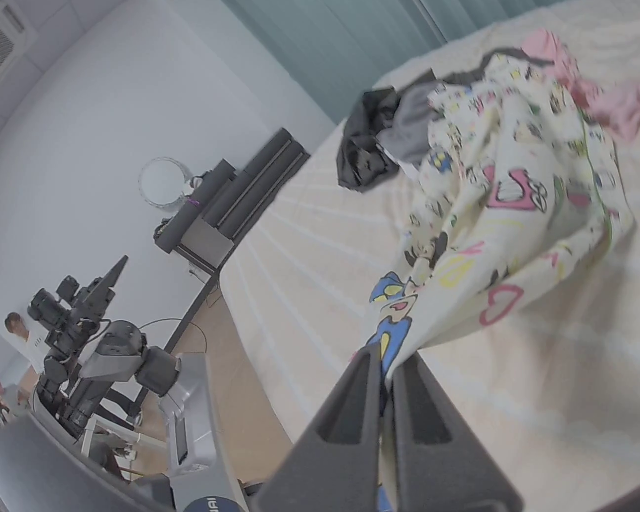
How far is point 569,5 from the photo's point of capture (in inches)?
12.04

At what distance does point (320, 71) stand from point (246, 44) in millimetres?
851

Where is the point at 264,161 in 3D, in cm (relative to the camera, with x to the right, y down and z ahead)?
(-57.2, -90.9, 244.3)

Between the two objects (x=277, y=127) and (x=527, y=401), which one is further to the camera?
(x=277, y=127)

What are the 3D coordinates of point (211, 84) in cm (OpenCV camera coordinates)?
(-123.9, -172.2, 231.4)

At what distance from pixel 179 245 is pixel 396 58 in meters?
2.49

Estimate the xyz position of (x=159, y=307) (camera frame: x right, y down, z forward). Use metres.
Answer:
(-1.714, 0.577, 2.617)

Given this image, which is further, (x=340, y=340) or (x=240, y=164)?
(x=240, y=164)

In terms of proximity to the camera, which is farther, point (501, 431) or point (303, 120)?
point (303, 120)

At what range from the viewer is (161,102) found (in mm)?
2181

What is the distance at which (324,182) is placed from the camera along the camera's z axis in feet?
2.68

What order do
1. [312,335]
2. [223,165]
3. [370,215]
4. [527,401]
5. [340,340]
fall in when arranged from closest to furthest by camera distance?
[527,401] < [340,340] < [312,335] < [370,215] < [223,165]

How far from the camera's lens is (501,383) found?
17.9 cm

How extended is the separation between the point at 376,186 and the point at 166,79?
284.7cm

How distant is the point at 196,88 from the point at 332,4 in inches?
66.84

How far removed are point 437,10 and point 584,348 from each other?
1.68 m

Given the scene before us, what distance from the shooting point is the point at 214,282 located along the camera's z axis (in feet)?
8.97

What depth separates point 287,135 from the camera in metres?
2.46

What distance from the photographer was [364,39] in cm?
140.1

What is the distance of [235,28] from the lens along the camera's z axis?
1.93 m

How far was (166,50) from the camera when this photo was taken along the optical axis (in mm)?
2023

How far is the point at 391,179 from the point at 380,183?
0.103 ft

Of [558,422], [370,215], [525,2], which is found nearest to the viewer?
[558,422]
